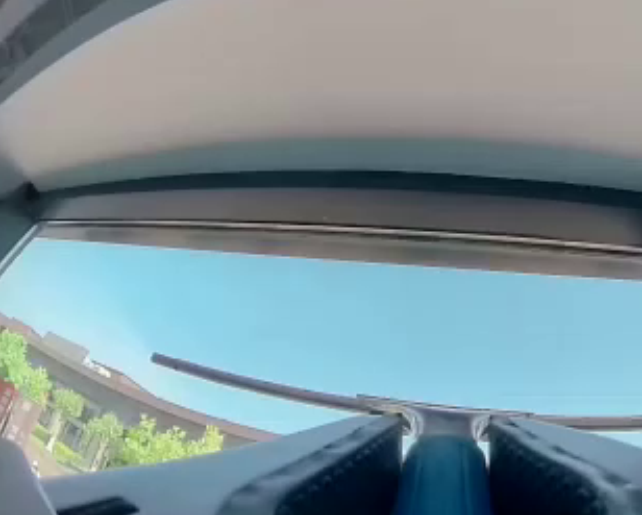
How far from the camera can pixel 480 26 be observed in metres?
0.277

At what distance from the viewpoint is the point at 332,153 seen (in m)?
0.488

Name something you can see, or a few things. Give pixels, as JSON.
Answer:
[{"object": "thin blade", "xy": [624, 424]}]

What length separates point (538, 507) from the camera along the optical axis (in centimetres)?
5.1

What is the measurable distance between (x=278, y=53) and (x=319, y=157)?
0.164 meters

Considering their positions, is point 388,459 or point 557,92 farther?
point 557,92

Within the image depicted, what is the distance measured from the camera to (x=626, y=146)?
0.884 ft

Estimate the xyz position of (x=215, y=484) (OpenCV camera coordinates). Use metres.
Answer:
(-0.024, 0.044, 0.058)

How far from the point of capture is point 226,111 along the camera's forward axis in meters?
0.507

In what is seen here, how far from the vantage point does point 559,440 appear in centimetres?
5.4

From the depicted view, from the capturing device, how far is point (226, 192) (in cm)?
57.3

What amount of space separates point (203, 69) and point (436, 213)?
1.372 ft

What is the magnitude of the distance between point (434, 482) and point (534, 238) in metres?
0.426

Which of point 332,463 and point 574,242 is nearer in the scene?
point 332,463

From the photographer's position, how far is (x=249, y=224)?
594mm

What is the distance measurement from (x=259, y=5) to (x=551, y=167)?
0.455 meters

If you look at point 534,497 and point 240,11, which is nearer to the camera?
point 534,497

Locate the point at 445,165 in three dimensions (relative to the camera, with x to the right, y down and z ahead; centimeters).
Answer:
(17.3, -13.8, 42.4)
